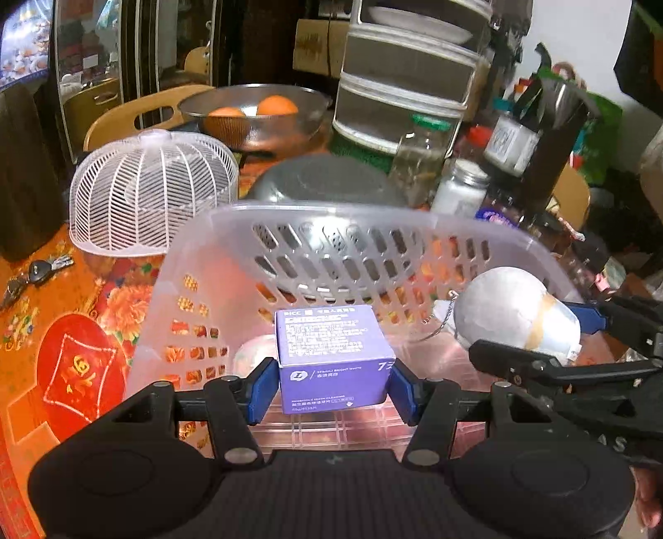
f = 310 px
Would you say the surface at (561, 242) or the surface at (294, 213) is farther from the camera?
surface at (561, 242)
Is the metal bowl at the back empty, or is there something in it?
It has some round orange fruit in it.
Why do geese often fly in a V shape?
Flying in a V lets each goose get some lift from the bird ahead, which saves energy.
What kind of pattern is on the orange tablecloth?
Colourful flowers
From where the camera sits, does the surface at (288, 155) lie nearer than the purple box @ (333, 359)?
no
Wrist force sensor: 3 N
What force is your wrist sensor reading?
3 N
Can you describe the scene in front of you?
I'm looking at a cluttered table with a clear plastic basket in the middle, and a small purple and white box is between the blue-tipped fingers of a black gripper. Another black gripper reaches in from the right near a whitish rounded object. Behind the basket are a metal bowl with orange fruit, jars and a stack of drawers.
